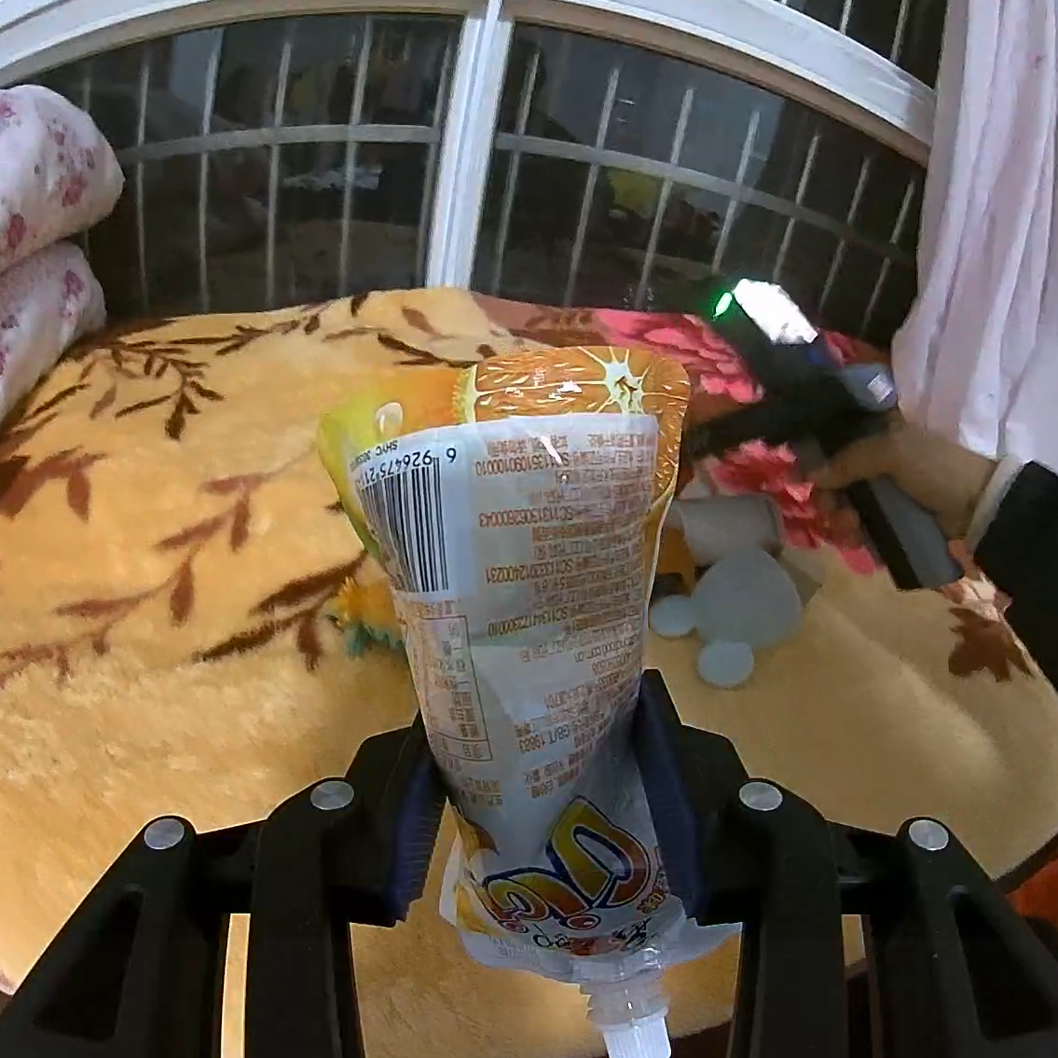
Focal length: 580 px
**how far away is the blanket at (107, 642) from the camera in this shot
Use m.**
around 0.231 m

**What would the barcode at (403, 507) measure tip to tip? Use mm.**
around 19 mm

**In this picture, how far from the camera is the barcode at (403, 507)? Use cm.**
around 8.5 cm

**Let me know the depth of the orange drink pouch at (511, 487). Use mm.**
around 83 mm

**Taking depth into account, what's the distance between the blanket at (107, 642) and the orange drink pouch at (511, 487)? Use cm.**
around 27.4 cm

